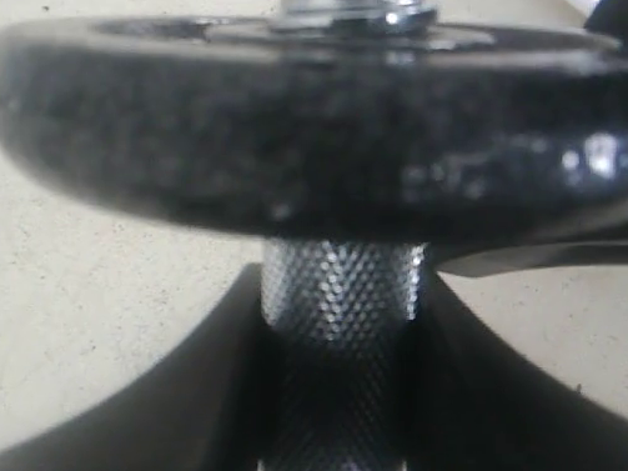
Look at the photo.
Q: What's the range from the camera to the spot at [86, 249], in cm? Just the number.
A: 23.2
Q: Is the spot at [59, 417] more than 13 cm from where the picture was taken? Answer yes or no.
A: yes
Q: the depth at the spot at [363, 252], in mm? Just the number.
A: 89
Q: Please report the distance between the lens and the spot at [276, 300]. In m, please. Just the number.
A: 0.095
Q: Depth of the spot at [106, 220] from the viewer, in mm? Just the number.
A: 233
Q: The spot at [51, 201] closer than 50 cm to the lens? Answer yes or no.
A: yes
